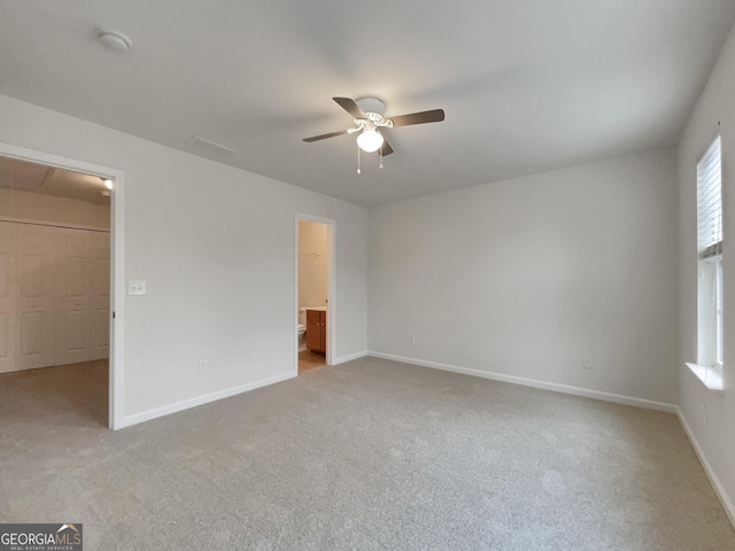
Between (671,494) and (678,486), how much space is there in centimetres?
12

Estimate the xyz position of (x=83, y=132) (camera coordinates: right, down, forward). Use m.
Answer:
(-2.25, -1.13, 2.50)

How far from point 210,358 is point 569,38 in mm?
3778

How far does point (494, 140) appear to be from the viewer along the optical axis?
2.81 meters

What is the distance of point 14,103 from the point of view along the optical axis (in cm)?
221

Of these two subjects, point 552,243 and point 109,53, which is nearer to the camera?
point 109,53

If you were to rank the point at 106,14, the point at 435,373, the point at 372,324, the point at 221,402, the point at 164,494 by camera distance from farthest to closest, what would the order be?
the point at 372,324 > the point at 435,373 > the point at 221,402 > the point at 164,494 > the point at 106,14

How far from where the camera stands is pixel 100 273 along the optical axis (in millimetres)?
5156

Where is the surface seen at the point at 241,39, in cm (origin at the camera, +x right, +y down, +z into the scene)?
(-65, -122, 164)

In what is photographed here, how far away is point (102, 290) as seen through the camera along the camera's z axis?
5145 mm

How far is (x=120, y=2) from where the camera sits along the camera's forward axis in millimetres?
1423

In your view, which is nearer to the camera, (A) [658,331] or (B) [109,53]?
(B) [109,53]

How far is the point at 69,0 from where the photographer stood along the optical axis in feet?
4.64

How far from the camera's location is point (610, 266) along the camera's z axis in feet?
10.7

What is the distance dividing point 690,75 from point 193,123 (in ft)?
11.1

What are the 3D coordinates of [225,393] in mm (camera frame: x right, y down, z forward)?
(-1524, 1265, 3404)

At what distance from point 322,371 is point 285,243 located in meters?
1.80

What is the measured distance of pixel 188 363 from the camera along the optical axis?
10.3ft

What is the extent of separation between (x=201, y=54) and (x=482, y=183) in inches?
131

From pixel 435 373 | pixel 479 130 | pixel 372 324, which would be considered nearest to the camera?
pixel 479 130

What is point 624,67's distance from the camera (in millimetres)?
1835

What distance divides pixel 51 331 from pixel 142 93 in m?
4.56
